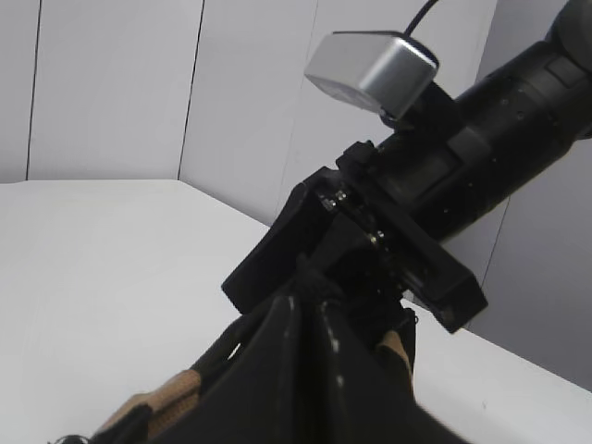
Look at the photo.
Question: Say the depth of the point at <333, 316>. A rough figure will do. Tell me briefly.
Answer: It's about 10 centimeters away.

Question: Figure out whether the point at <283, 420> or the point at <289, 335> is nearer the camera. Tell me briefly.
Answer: Looks like the point at <283, 420>.

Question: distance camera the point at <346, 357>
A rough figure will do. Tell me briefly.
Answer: Roughly 9 centimeters from the viewpoint.

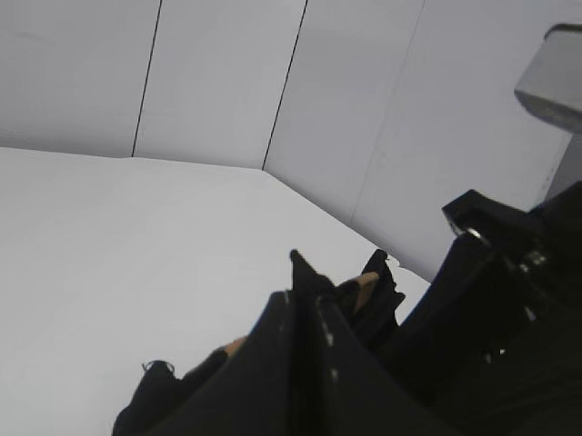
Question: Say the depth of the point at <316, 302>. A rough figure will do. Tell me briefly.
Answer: It's about 11 centimeters away.

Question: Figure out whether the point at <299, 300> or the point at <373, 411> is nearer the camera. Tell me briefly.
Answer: Looks like the point at <373, 411>.

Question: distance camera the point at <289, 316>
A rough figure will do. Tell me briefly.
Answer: Roughly 10 centimeters from the viewpoint.

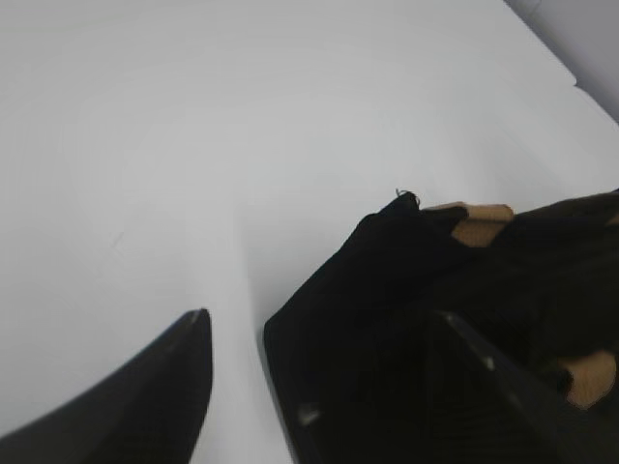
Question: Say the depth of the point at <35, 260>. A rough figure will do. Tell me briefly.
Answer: It's about 26 centimeters away.

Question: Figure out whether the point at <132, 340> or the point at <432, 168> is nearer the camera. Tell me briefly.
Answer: Looks like the point at <132, 340>.

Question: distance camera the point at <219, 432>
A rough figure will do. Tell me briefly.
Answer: Roughly 24 centimeters from the viewpoint.

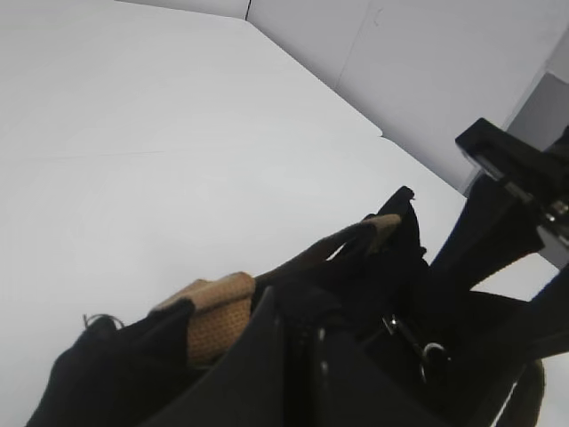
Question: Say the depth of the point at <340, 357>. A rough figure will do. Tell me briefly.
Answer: It's about 8 centimeters away.

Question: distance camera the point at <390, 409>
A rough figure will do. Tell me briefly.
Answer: Roughly 7 centimeters from the viewpoint.

